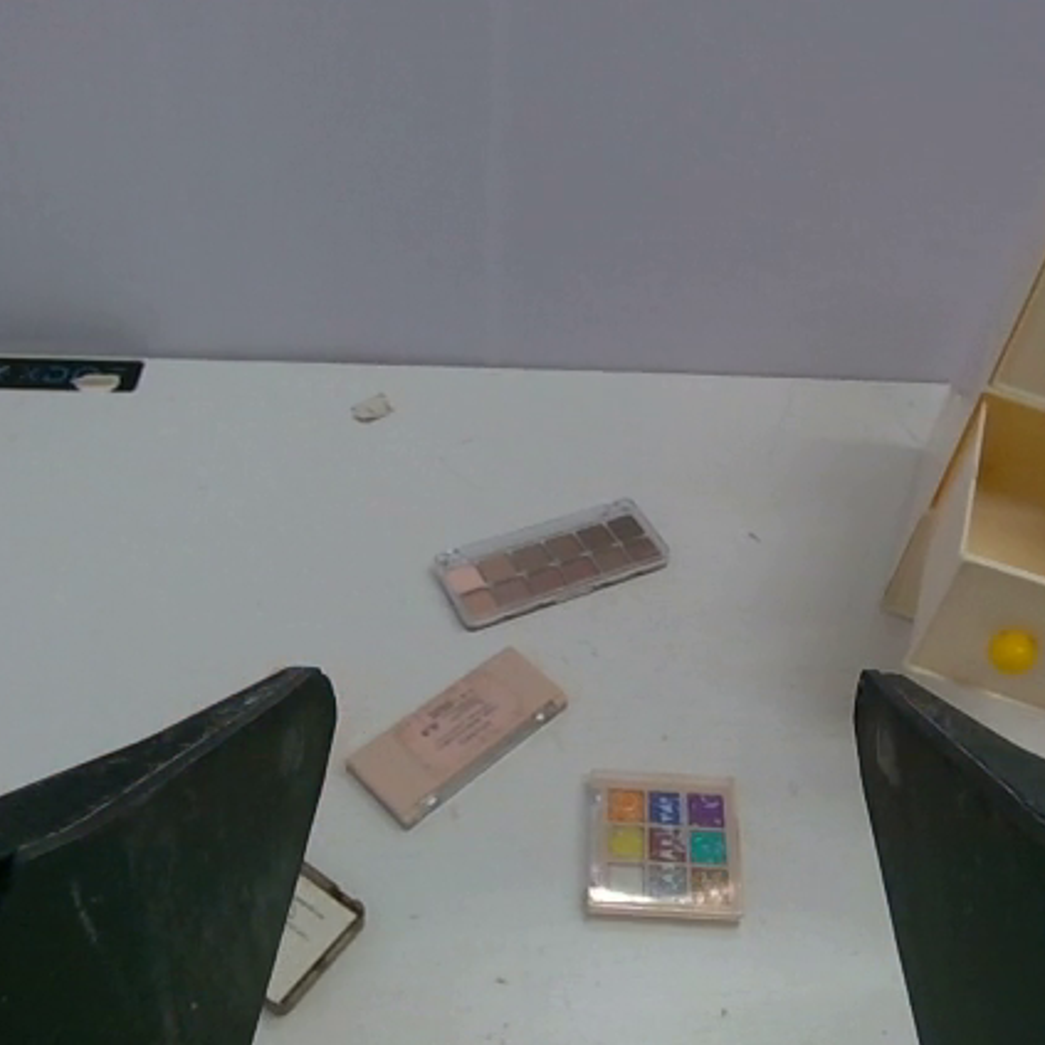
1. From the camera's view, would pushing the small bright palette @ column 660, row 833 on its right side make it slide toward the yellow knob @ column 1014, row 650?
No.
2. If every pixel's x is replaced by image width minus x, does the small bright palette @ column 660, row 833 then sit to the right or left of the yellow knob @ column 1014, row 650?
Right.
